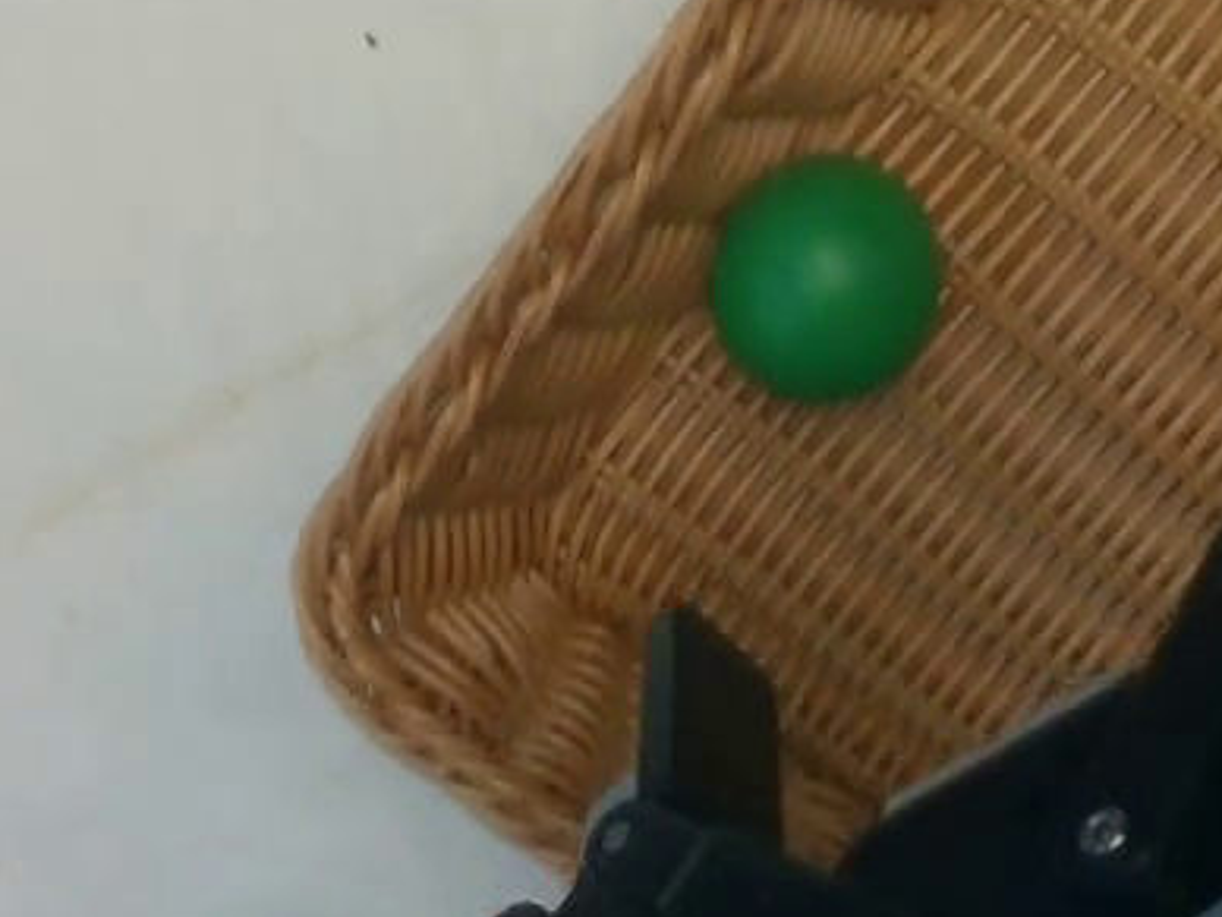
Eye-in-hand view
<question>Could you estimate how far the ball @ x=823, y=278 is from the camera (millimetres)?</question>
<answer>In this image, the depth of the ball @ x=823, y=278 is roughly 360 millimetres.</answer>
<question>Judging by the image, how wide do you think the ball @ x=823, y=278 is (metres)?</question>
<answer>Side to side, the width of the ball @ x=823, y=278 is about 0.047 metres.</answer>
